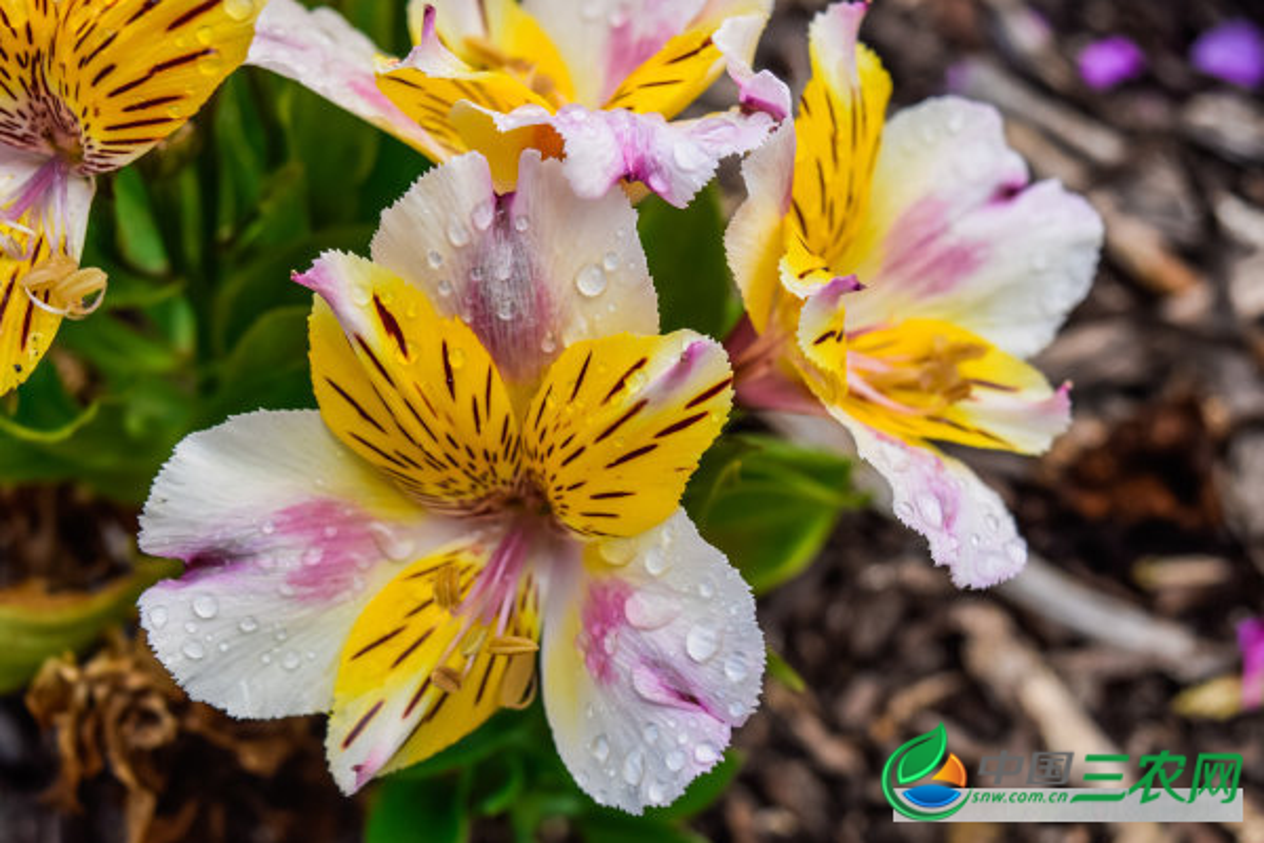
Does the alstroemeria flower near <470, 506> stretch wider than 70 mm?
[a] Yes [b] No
b
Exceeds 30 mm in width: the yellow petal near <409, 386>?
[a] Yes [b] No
b
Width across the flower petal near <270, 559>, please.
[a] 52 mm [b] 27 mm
b
